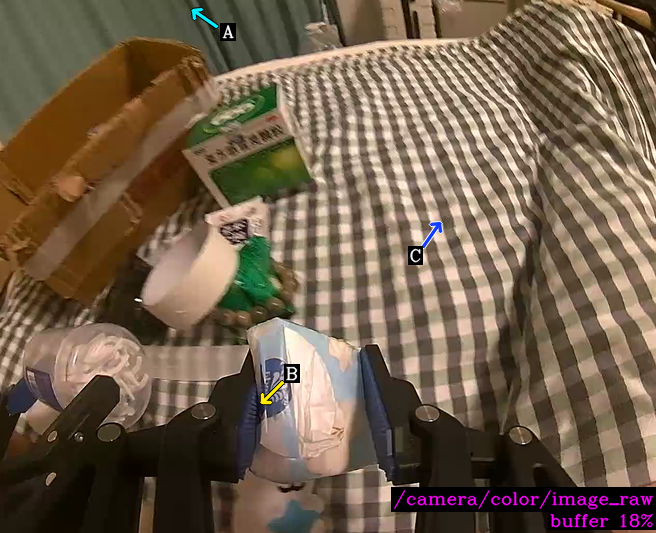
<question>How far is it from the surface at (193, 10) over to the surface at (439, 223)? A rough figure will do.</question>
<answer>Approx. 225 cm.</answer>
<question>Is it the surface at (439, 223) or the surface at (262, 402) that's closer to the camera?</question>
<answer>The surface at (262, 402).</answer>
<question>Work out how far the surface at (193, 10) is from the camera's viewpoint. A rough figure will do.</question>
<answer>Approx. 145 cm.</answer>
